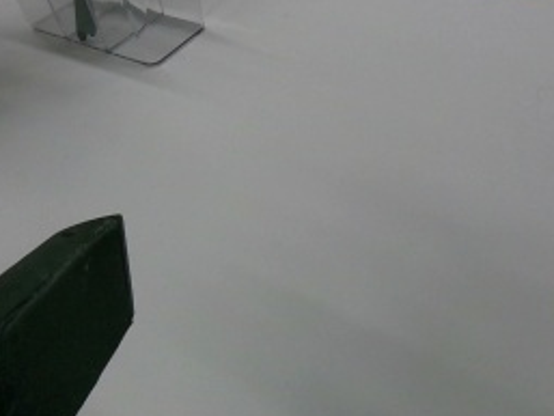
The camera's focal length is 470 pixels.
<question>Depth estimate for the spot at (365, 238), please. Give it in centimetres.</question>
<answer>20.9 centimetres.</answer>
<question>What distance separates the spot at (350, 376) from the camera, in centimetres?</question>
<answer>17.0 centimetres.</answer>
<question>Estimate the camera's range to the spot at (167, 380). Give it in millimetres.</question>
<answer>176 millimetres.</answer>
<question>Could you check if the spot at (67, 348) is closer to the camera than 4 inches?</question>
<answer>Yes.</answer>
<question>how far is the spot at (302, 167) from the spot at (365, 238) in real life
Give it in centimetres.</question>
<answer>5.5 centimetres.</answer>
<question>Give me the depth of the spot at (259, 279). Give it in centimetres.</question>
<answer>20.0 centimetres.</answer>
